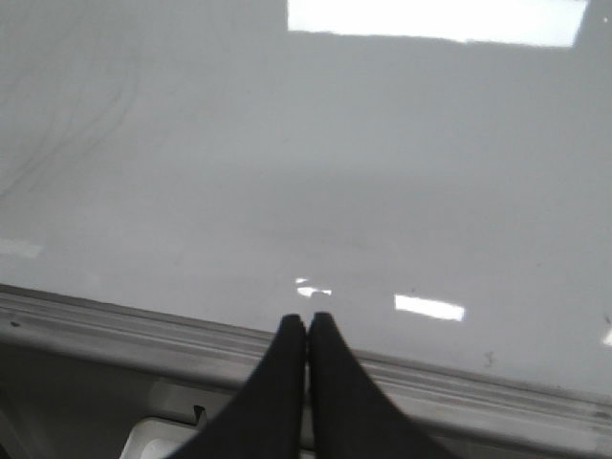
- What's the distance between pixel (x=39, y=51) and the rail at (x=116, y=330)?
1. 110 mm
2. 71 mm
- 1. 110 mm
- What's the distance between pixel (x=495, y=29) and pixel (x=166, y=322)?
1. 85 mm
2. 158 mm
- 2. 158 mm
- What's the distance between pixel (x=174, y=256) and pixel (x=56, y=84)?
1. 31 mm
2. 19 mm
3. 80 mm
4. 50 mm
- 3. 80 mm
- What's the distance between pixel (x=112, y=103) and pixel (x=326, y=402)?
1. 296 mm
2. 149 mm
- 2. 149 mm
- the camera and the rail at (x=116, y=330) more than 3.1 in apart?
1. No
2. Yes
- 2. Yes
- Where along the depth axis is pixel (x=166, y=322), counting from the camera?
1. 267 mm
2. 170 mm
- 2. 170 mm
